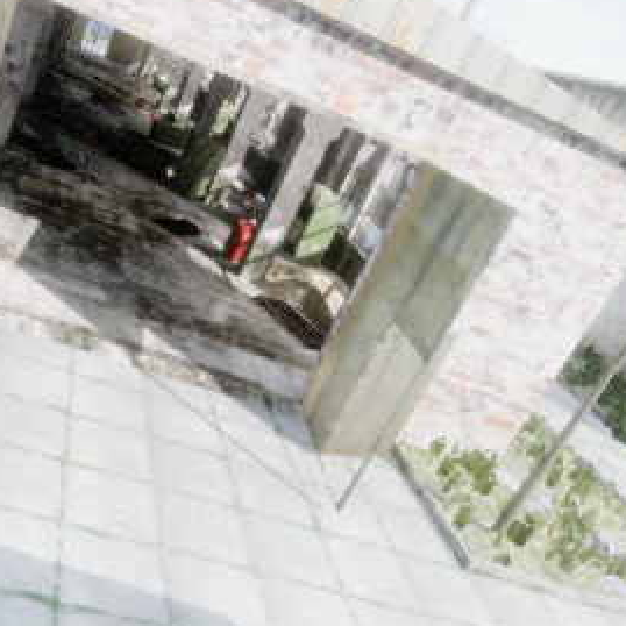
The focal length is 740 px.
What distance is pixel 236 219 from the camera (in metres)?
21.5

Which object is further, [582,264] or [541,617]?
[582,264]

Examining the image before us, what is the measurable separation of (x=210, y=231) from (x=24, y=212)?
5.97 metres

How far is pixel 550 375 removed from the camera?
12278 millimetres

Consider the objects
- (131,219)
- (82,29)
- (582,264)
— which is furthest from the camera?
(82,29)

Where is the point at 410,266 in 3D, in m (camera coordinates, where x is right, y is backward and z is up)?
(1.11, -9.58, 0.55)

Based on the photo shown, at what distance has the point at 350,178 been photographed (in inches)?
849

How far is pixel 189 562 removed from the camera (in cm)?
686

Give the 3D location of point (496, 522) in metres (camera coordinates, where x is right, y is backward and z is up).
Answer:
(2.37, -10.50, -2.84)

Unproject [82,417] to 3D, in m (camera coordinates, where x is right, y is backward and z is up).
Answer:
(-2.68, -8.24, -1.21)

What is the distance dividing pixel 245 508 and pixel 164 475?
982mm

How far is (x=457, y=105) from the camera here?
10158 millimetres

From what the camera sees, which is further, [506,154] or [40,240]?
[40,240]

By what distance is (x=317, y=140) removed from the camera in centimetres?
1546

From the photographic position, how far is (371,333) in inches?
389

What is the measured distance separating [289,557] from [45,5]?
10.7m

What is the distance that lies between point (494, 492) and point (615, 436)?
7.29 meters

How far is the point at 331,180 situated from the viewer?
72.9ft

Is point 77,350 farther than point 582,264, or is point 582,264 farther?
point 582,264

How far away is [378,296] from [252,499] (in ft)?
10.7

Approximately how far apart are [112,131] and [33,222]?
13786mm

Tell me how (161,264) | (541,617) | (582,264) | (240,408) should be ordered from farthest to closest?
(161,264) > (582,264) > (240,408) > (541,617)

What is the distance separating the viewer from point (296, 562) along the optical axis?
304 inches
